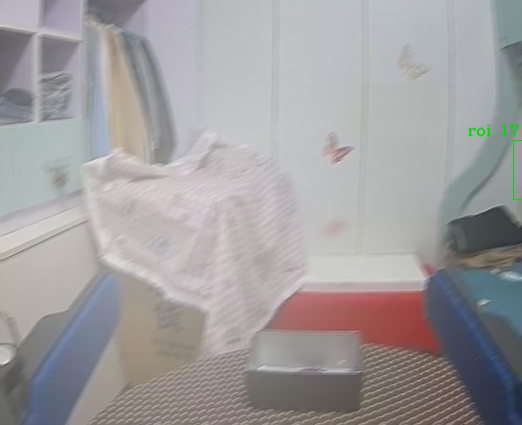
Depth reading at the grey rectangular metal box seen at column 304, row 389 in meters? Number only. 0.46
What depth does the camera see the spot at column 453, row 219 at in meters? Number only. 1.69
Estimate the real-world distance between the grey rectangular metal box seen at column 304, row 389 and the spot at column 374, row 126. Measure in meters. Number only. 1.45
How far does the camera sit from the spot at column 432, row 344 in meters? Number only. 1.52
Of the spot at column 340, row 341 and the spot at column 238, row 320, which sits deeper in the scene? spot at column 238, row 320
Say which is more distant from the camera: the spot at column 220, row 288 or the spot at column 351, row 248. spot at column 351, row 248
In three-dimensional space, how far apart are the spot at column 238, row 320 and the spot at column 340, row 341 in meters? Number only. 0.64
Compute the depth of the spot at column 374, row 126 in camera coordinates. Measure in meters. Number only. 1.69
